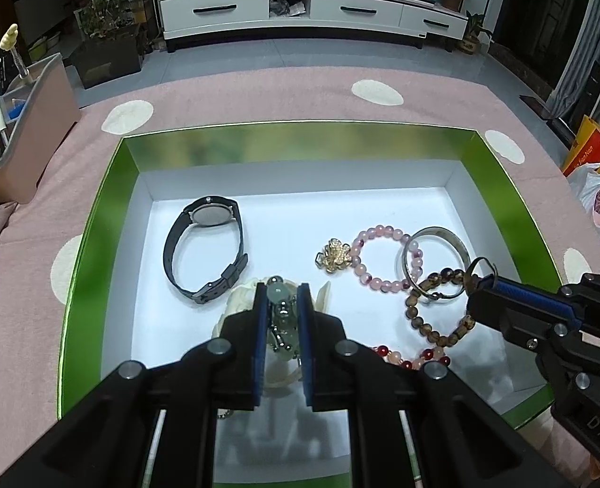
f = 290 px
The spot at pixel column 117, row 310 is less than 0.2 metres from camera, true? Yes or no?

Yes.

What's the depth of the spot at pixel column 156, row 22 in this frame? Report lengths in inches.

Roughly 46.3 inches.

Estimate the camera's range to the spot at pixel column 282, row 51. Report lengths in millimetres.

Roughly 1320 millimetres.

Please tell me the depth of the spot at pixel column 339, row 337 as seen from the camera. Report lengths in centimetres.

Roughly 9.1 centimetres.

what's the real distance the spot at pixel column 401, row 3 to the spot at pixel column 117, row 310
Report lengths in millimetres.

Roughly 2011 millimetres.

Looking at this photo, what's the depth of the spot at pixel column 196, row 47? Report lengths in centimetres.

Roughly 132.5 centimetres.

